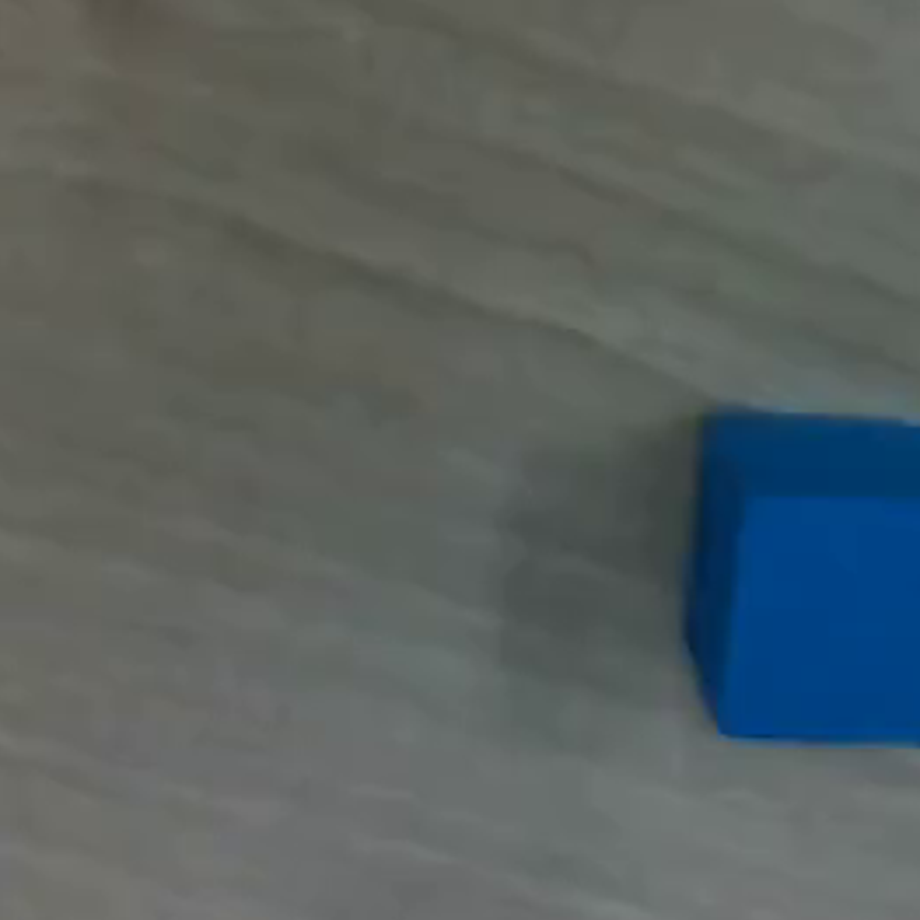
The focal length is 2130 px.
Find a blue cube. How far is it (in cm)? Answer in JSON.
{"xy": [851, 536], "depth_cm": 19.9}
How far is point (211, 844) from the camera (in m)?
0.226
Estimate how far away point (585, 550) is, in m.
0.223
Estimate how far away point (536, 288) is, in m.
0.215
